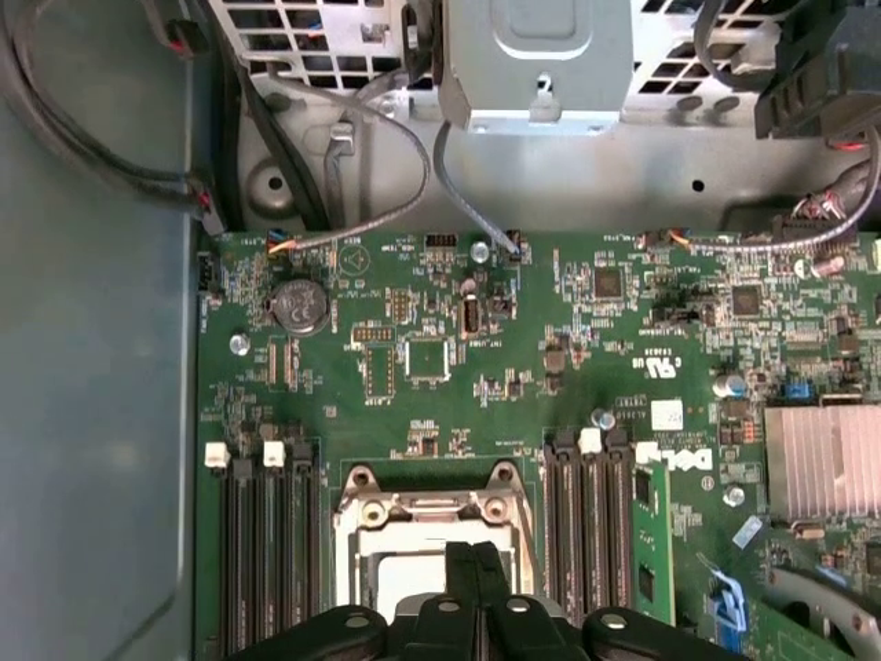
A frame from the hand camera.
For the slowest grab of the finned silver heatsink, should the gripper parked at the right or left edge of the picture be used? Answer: left
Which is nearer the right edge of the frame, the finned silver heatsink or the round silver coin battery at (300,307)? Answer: the finned silver heatsink
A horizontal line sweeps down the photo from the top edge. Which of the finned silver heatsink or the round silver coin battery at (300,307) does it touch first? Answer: the round silver coin battery
